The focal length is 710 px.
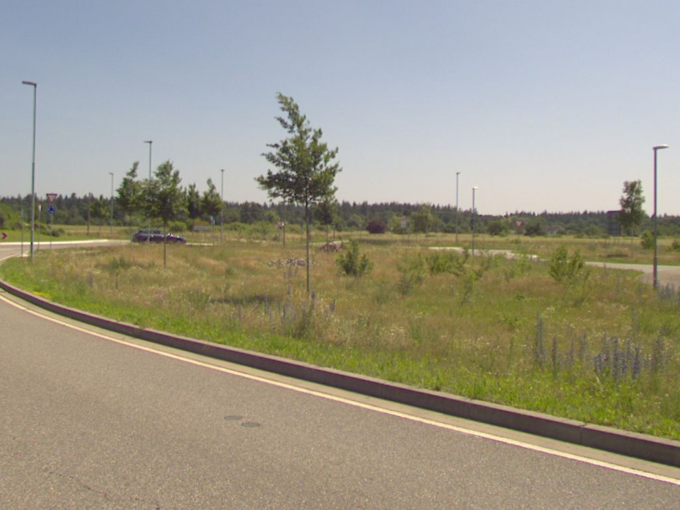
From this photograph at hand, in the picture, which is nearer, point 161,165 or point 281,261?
point 161,165

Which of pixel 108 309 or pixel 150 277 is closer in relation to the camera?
pixel 108 309

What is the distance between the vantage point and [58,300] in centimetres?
1573

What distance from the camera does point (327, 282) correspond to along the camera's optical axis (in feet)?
82.4

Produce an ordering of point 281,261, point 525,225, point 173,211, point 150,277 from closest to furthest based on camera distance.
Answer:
point 150,277 < point 173,211 < point 281,261 < point 525,225

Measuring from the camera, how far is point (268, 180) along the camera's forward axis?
1893 centimetres

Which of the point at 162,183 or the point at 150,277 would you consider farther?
the point at 162,183

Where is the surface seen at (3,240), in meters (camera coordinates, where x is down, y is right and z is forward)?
(-1.08, -27.32, 55.46)

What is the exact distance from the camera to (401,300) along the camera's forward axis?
65.2 ft

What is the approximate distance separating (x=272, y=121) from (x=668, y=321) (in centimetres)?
1065

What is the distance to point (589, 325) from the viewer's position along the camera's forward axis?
49.3ft

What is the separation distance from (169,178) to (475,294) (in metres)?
15.3

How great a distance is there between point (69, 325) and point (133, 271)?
15.2 m

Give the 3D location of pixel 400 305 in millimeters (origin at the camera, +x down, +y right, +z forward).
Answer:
(1252, 1507, 18367)

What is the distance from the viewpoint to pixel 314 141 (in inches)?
758

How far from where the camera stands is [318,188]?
62.1ft

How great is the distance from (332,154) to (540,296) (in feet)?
22.9

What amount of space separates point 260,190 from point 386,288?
5803mm

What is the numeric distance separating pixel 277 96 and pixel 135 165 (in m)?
24.0

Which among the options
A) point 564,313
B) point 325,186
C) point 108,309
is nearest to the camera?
point 108,309

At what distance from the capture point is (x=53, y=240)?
209 feet

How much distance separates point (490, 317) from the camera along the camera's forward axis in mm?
16957

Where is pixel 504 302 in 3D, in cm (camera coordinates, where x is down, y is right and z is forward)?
(123, 441, 1963)
